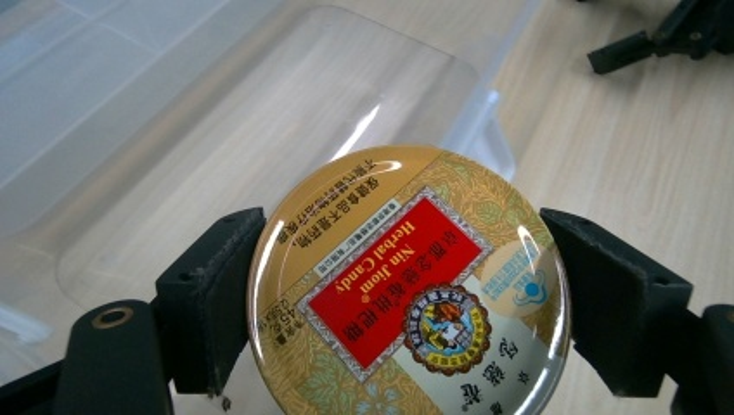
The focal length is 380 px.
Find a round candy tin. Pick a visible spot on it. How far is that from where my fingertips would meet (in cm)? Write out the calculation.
Where the fingertips would meet: at (399, 232), depth ≈ 11.4 cm
Round candy tin: at (409, 291), depth ≈ 7.7 cm
Forward = object depth − fingertip depth = 7.7 − 11.4 = -3.7 cm
Right of the fingertips ≈ -0.1 cm
Down from the fingertips ≈ 1.0 cm
Distance = √(forward² + right² + down²) = √((-3.7)² + (-0.1)² + 1.0²) = 3.8 cm
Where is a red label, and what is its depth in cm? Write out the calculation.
Location: (424, 249)
Edges: (336, 336), (452, 221)
Apparent size = √((452 − 336)² + (336 − 221)²) = 163 px
Real size ≈ 3.4 cm
Depth = focal length × real size / apparent size = 380 × 3.4 / 163 = 7.9 cm
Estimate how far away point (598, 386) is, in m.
0.21
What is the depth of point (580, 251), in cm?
8.1
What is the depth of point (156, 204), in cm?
24.9
